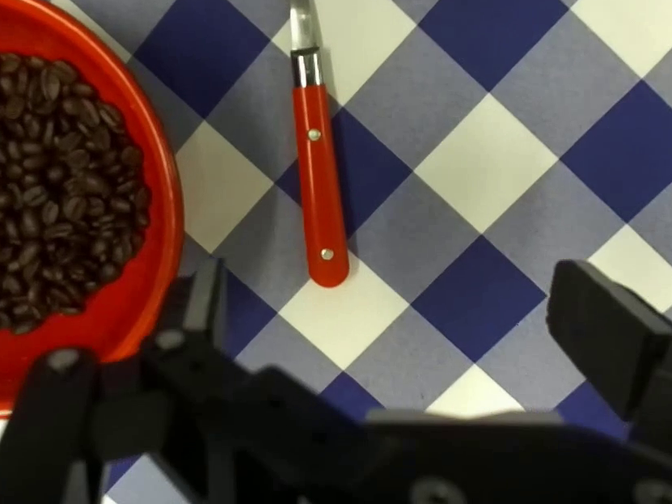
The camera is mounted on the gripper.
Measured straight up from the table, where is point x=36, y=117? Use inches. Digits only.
0.8
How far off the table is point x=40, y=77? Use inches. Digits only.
0.7
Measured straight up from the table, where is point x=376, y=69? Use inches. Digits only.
0.0
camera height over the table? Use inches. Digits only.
10.0
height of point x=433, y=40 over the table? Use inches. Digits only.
0.0
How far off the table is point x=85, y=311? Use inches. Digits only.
0.7
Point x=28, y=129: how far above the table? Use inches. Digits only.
0.8
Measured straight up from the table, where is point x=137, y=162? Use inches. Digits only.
0.8
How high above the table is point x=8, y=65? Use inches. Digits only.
0.6
